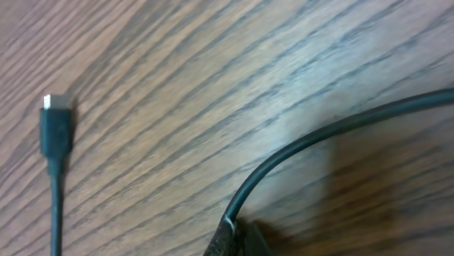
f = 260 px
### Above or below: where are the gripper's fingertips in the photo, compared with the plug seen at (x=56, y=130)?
In the photo, the gripper's fingertips are below the plug seen at (x=56, y=130).

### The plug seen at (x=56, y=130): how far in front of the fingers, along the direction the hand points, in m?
The plug seen at (x=56, y=130): 0.04 m.

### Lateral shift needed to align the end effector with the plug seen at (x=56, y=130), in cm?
It's 9 cm to the left.

